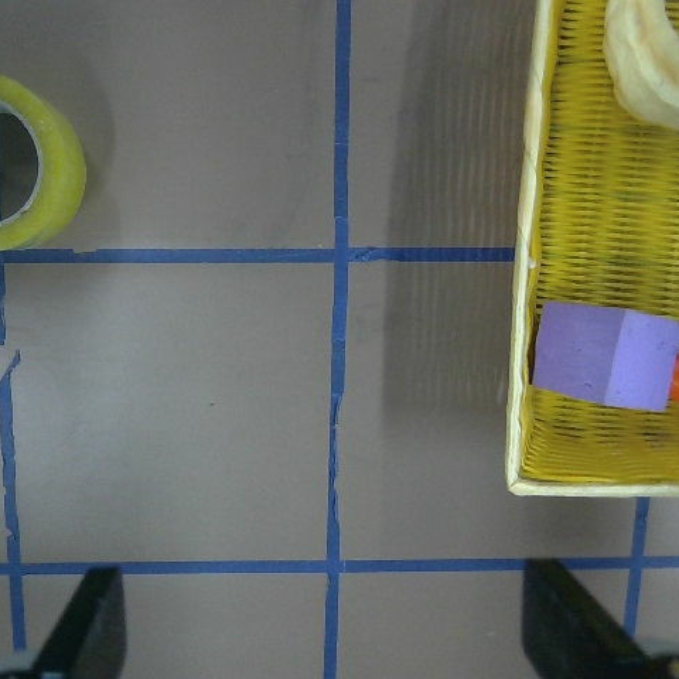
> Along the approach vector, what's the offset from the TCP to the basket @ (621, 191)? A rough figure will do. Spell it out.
Thirty-one centimetres.
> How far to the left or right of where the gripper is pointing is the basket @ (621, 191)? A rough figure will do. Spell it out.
Twenty-three centimetres right.
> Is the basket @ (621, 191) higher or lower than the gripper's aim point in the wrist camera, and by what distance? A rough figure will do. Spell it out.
Thirteen centimetres up.
